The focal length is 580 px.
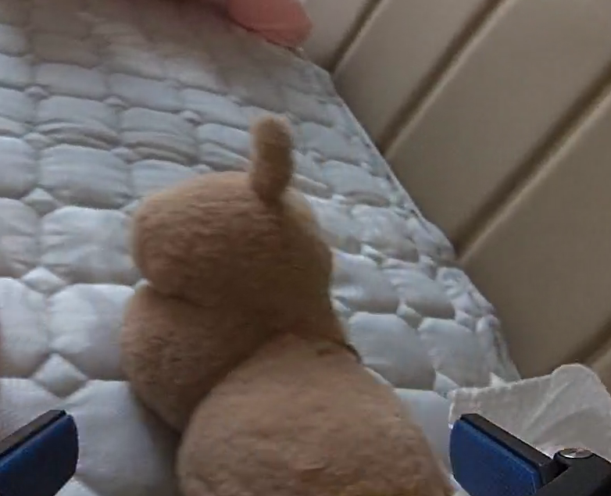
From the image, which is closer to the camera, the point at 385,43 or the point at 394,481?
the point at 394,481

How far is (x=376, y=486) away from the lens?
20.4 cm

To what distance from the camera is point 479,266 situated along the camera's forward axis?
0.60 m

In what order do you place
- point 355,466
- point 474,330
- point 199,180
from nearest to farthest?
point 355,466, point 199,180, point 474,330

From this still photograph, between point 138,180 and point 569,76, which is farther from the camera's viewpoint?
point 569,76

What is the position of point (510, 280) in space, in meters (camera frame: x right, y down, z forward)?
(0.209, 0.032, 0.568)

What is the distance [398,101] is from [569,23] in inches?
9.79

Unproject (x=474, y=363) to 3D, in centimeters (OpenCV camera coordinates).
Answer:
(14.2, 9.5, 46.7)

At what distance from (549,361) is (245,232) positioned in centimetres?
38.5

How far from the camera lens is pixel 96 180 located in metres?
0.40

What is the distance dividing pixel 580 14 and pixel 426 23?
8.63 inches

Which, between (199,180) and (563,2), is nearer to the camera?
(199,180)

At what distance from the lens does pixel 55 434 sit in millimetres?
114

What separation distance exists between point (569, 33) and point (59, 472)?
0.61 m

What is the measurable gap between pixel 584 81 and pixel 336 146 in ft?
0.91

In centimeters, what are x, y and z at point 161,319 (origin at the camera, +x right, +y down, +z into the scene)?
(-6.7, 3.3, 26.6)

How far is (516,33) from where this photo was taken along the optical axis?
59.5cm

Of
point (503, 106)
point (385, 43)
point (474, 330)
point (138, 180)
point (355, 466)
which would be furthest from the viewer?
point (385, 43)

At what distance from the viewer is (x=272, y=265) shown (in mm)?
258

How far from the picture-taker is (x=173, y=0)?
2.435 ft

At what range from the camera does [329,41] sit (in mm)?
852

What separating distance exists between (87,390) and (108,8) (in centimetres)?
52.3

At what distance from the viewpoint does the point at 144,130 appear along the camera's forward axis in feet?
1.55
